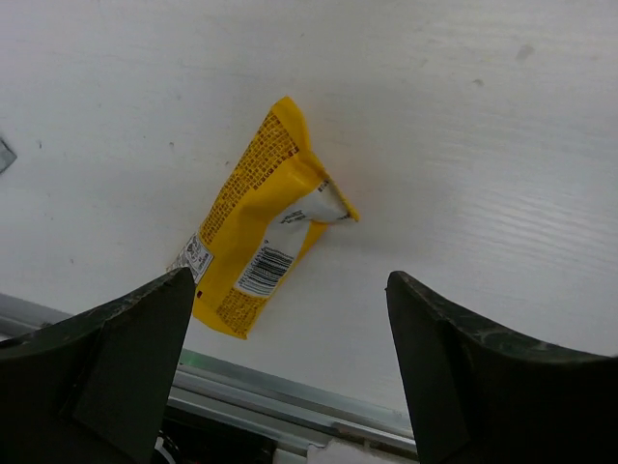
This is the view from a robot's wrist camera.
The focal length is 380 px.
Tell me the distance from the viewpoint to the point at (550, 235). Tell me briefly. Looking through the camera, the point at (550, 235) is about 0.173 meters away.
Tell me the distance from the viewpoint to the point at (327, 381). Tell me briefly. Looking through the camera, the point at (327, 381) is about 0.237 meters away.
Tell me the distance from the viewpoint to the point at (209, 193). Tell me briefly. Looking through the camera, the point at (209, 193) is about 0.211 meters away.
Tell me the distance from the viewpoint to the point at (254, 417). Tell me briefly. Looking through the camera, the point at (254, 417) is about 0.273 meters away.
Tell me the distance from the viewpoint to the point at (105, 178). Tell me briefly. Looking through the camera, the point at (105, 178) is about 0.224 meters away.
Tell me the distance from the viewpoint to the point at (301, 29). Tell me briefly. Looking through the camera, the point at (301, 29) is about 0.169 meters away.
